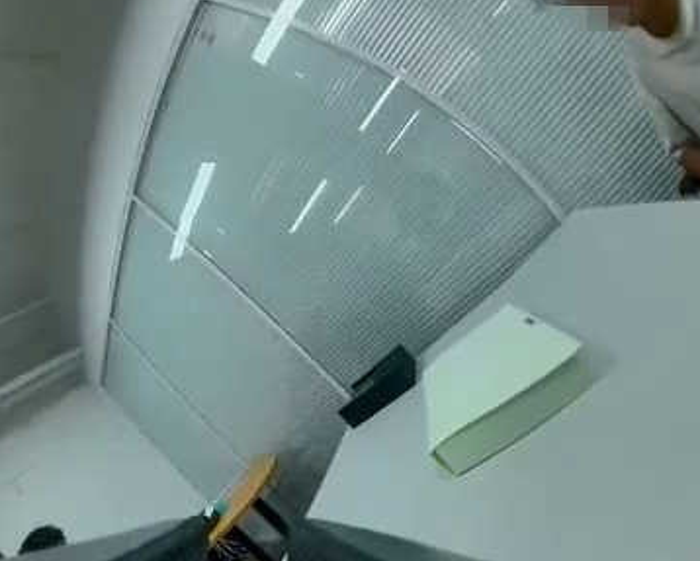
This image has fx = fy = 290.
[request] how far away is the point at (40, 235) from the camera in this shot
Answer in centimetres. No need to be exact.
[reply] Around 173 centimetres.
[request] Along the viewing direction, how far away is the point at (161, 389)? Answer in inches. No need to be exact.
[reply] Around 68 inches.
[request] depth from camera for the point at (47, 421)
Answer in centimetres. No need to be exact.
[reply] Around 153 centimetres.
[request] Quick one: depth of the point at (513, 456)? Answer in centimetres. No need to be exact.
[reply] Around 34 centimetres.
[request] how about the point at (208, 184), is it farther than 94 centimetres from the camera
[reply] Yes.
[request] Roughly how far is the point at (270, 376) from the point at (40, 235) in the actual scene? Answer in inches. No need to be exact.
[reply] Around 97 inches.
